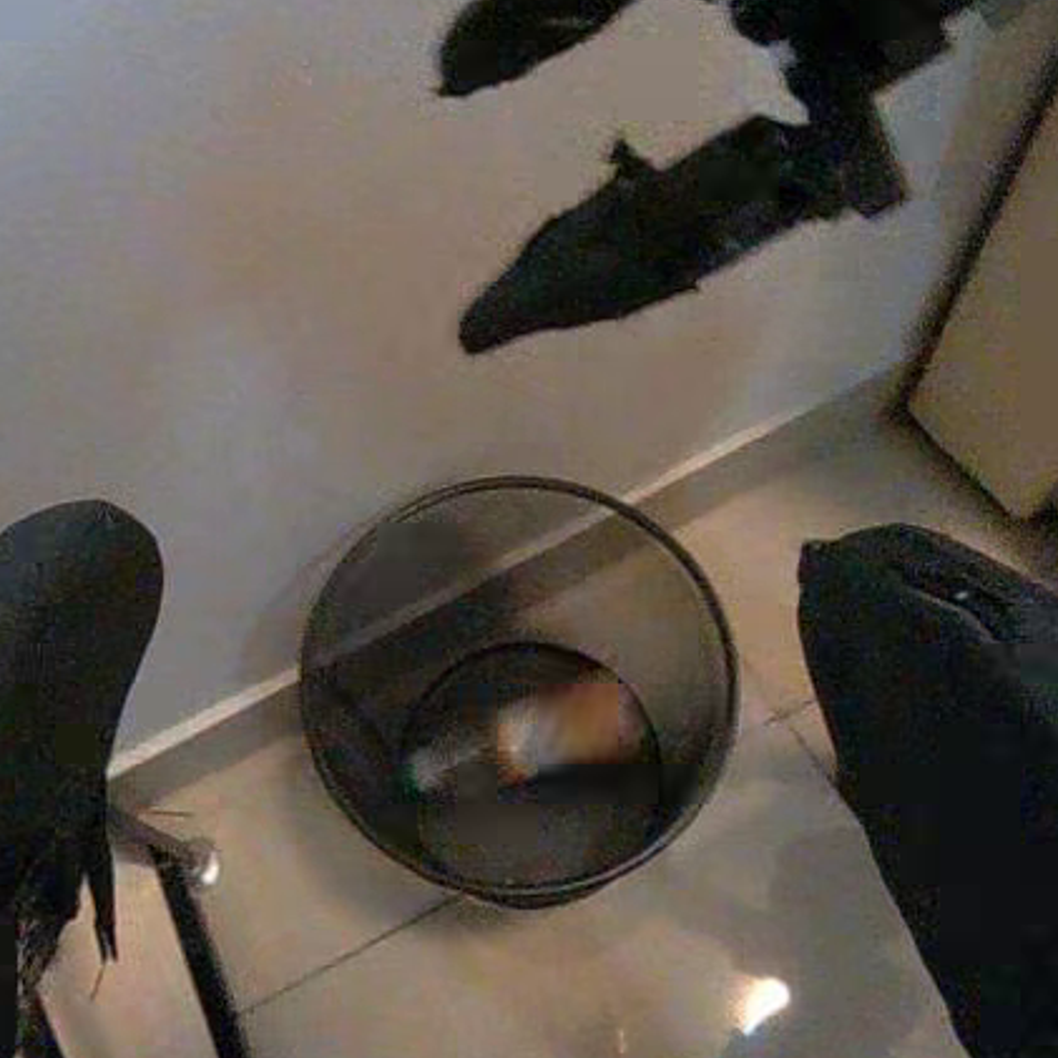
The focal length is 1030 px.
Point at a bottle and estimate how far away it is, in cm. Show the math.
Position in the image: (581, 722)
Edges: (406, 764), (638, 709)
Apparent size = √((638 - 406)² + (764 - 709)²) = 238 px
True size ≈ 19.5 cm
Depth = focal length × true size / apparent size = 1030 × 19.5 / 238 = 84.4 cm
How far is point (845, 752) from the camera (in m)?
0.09
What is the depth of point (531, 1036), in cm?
78.2
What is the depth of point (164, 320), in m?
0.47
